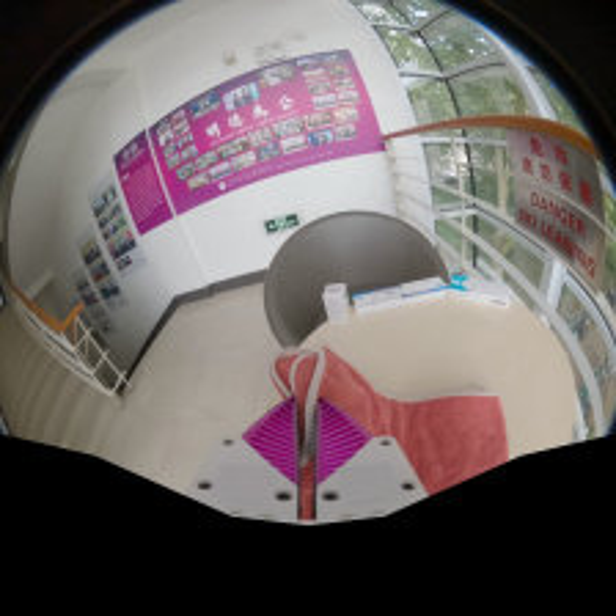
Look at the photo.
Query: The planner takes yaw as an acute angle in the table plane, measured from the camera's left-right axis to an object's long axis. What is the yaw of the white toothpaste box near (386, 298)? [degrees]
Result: 2°.
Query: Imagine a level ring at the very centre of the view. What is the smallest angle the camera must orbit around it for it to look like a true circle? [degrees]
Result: 58°.
